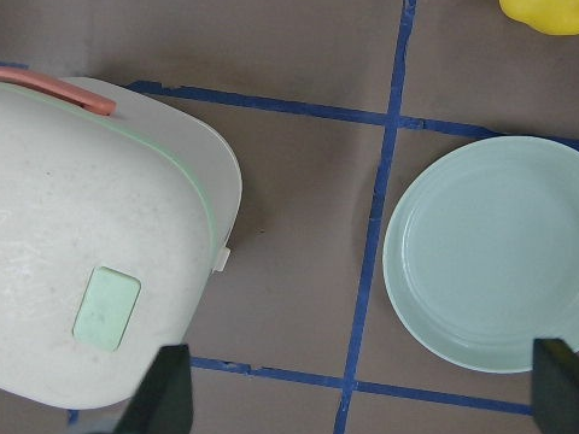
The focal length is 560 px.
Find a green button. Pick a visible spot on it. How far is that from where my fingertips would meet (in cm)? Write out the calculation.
Where the fingertips would meet: pixel (358, 356), depth ≈ 16.0 cm
Green button: pixel (105, 306), depth ≈ 29.2 cm
Forward = object depth - fingertip depth = 29.2 - 16.0 = 13.2 cm
Right of the fingertips ≈ -12.4 cm
Down from the fingertips ≈ 2.4 cm
Total distance = sqrt(forward^2 + right^2 + down^2) = sqrt(13.2^2 + (-12.4)^2 + 2.4^2) = 18.3 cm
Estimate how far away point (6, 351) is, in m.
0.297
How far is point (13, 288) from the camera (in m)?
0.291
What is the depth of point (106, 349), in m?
0.297
